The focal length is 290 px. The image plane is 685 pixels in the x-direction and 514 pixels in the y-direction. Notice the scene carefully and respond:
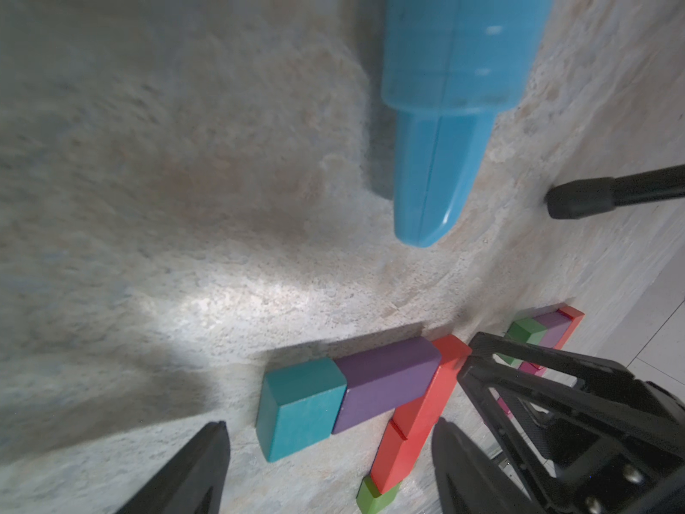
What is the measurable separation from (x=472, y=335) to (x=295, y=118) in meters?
0.175

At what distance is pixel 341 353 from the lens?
12.2 cm

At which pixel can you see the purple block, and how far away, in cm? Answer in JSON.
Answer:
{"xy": [385, 378], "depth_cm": 12.0}

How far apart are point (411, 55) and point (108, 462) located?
13.0cm

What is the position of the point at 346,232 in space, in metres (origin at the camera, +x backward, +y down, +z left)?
(-0.094, -0.007, -0.001)

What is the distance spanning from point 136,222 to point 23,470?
7.1cm

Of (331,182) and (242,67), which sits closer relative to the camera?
(242,67)

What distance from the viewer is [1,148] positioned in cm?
4.6

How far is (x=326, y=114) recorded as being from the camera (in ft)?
0.241

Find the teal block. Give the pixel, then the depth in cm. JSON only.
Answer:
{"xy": [302, 409], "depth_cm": 9.9}

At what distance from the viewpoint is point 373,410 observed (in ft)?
0.417

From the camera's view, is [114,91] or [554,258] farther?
[554,258]

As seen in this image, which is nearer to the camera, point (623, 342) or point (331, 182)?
point (331, 182)

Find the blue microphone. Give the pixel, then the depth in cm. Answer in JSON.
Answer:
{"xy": [439, 155], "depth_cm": 7.0}

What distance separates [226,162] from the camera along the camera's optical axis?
66 mm

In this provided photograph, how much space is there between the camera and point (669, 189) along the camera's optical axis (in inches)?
4.94

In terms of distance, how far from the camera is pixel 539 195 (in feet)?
0.506

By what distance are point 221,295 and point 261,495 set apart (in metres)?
0.119

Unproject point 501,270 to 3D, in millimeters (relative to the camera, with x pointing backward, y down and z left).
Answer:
(-170, 8, -92)

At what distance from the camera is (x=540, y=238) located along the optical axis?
180mm
